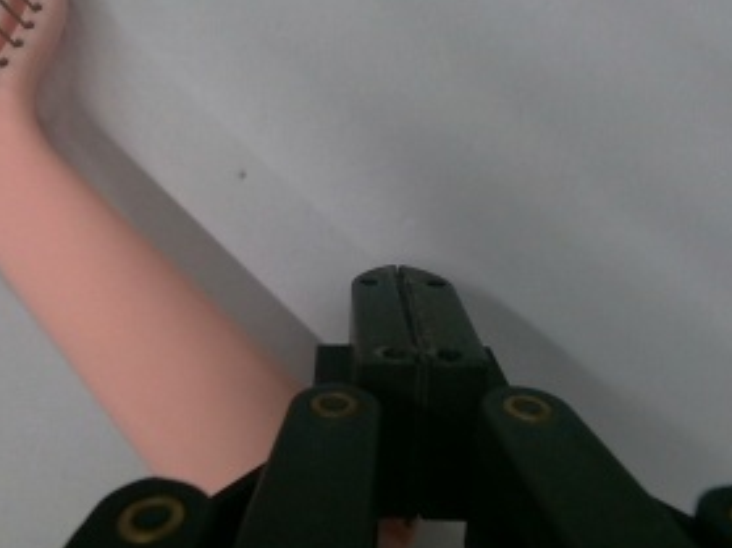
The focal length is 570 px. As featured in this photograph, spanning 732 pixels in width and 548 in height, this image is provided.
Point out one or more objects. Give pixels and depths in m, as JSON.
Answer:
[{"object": "brush handle", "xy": [111, 310], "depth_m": 0.097}]

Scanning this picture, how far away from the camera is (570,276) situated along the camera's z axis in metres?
0.11

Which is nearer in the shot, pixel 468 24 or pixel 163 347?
pixel 163 347

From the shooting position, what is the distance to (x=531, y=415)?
0.07 m

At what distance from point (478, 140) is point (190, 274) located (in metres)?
0.06

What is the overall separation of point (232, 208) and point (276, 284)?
18 millimetres

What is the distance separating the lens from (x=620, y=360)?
0.11 m

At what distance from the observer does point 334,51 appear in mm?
120

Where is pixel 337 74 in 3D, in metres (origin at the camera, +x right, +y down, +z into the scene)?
(-0.006, -0.042, 0.120)

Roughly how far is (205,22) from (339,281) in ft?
0.21

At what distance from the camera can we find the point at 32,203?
0.10 m

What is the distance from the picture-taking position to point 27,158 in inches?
3.94

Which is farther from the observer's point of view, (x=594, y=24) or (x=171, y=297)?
(x=594, y=24)

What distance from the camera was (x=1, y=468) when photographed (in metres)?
0.11

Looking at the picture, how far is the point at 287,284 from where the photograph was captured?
0.11 meters

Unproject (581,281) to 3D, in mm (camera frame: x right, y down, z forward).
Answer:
(41, 1, 112)

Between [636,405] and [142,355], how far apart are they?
0.09m
